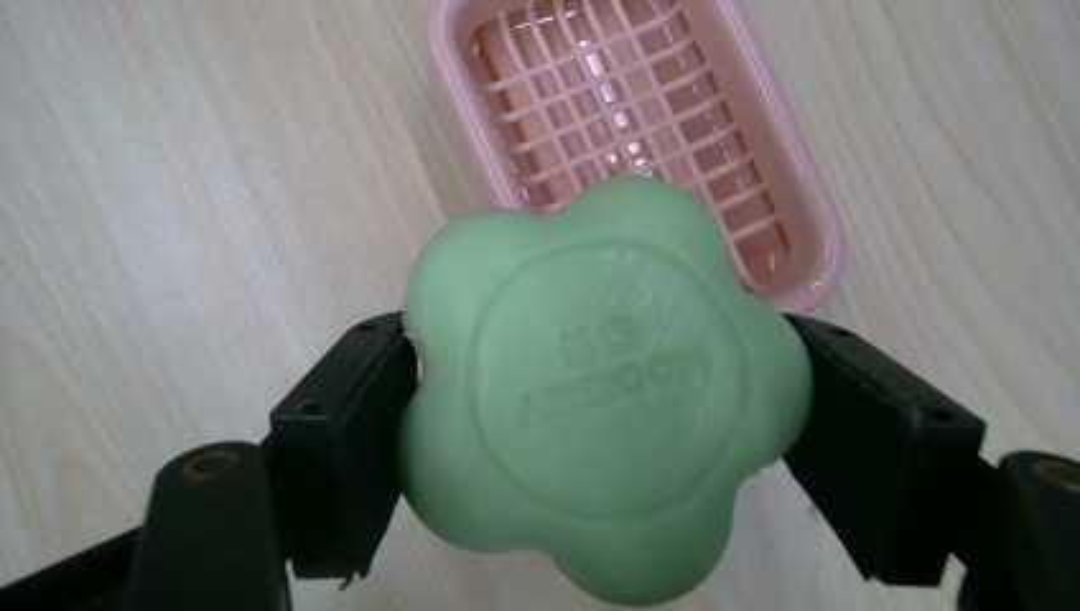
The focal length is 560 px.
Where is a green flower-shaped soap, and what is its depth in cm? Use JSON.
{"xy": [612, 395], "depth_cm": 7.0}
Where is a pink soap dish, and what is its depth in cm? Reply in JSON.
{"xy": [602, 90], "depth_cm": 16.3}
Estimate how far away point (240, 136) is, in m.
0.171
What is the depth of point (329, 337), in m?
0.169
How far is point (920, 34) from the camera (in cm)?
19.2
